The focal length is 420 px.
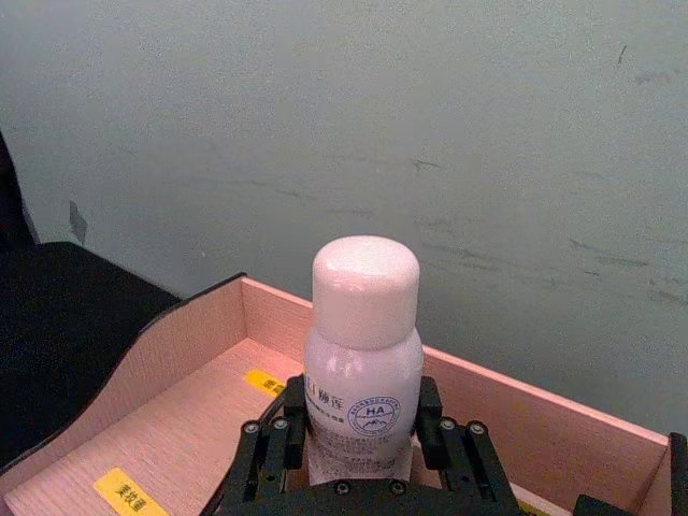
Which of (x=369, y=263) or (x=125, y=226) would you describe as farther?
(x=125, y=226)

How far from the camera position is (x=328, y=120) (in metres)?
0.327

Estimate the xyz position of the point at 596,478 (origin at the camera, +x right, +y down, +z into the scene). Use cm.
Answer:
(12.4, 10.8, 20.4)

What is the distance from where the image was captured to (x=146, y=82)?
17.64 inches

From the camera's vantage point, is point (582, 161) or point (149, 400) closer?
point (582, 161)

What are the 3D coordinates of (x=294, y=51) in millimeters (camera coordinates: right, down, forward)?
(-36, -159, 322)

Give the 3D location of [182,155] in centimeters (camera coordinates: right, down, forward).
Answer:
(-17.2, -11.2, 45.7)

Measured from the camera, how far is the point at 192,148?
44.1 cm

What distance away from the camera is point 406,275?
0.388 ft

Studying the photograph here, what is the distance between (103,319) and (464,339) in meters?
0.433

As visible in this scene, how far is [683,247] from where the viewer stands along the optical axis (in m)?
0.221

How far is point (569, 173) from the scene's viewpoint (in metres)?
0.240

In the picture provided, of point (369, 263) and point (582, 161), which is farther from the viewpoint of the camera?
point (582, 161)

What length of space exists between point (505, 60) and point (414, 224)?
0.399 ft

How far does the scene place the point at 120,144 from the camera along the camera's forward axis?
20.71 inches

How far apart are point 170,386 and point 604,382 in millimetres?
288

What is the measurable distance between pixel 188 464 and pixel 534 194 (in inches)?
10.05

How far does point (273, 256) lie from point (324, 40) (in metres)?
0.205

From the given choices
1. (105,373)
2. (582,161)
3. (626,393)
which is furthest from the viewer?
(105,373)

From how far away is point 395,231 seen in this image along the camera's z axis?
32.7 cm

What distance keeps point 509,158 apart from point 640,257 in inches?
3.60

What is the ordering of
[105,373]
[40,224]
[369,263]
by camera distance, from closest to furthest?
[369,263] → [105,373] → [40,224]

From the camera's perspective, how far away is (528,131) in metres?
0.245
